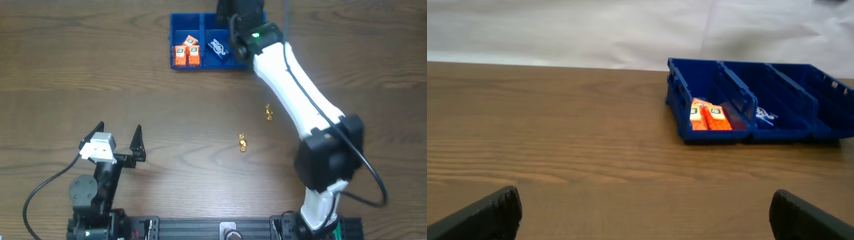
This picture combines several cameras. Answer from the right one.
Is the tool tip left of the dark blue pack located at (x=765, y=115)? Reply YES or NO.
YES
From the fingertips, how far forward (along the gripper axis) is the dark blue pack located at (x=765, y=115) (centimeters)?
33.2 cm from the fingertips.
